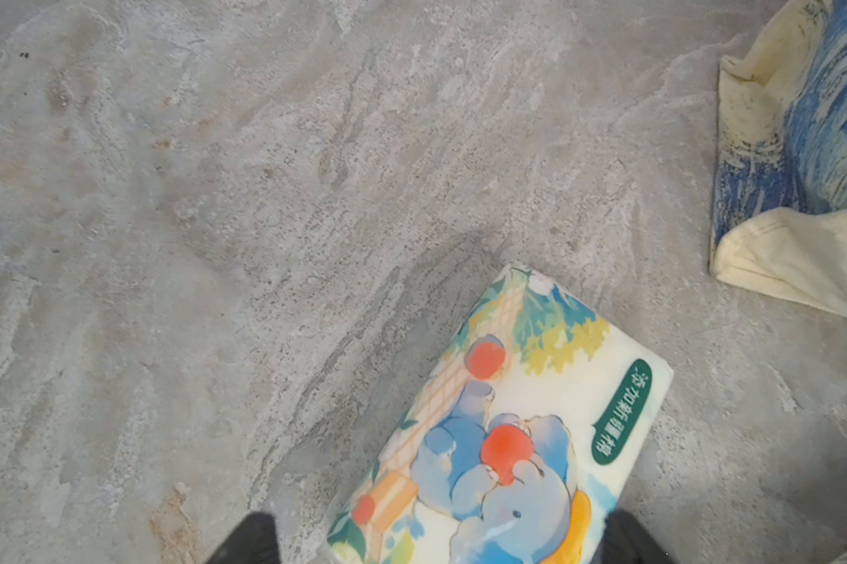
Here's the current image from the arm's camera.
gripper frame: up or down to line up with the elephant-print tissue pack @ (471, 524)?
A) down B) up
A
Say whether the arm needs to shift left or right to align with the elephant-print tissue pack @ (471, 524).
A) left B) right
B
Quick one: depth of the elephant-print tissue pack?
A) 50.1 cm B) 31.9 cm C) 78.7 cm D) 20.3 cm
D
